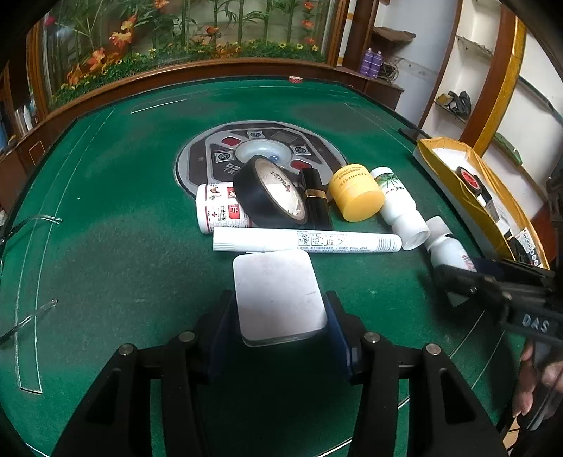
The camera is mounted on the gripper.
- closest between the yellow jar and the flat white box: flat white box
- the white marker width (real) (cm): 1.3
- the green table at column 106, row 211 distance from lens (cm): 15.2
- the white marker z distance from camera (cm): 12.7
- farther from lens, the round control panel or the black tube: round control panel
